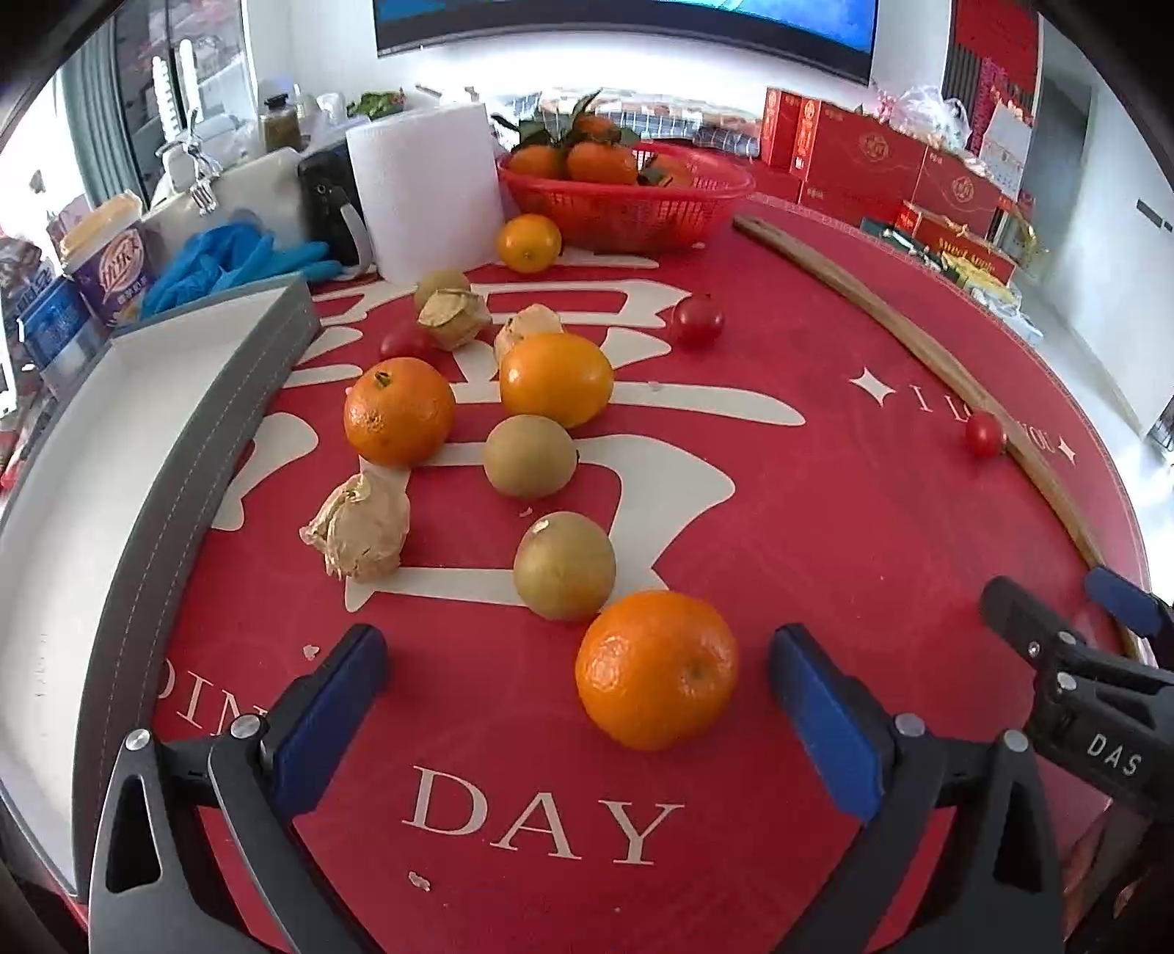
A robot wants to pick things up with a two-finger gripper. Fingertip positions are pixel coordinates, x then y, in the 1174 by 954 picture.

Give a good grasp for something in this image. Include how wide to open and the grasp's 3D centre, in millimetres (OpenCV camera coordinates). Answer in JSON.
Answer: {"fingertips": [[321, 464], [502, 412]], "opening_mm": 67, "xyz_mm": [-57, -22, 144]}

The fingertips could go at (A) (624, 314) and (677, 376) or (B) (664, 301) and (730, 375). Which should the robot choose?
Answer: B

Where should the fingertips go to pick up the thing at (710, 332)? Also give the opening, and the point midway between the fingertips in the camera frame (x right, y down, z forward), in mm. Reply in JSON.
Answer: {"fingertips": [[646, 323], [743, 346]], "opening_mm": 44, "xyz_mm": [52, -73, 183]}

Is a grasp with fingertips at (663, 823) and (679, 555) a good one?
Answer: Yes

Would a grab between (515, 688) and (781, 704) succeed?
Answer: Yes

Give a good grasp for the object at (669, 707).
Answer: [[642, 780], [655, 587]]

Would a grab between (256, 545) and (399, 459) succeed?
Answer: No

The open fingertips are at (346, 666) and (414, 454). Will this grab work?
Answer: No

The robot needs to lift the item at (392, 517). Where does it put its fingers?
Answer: [[299, 561], [442, 546]]

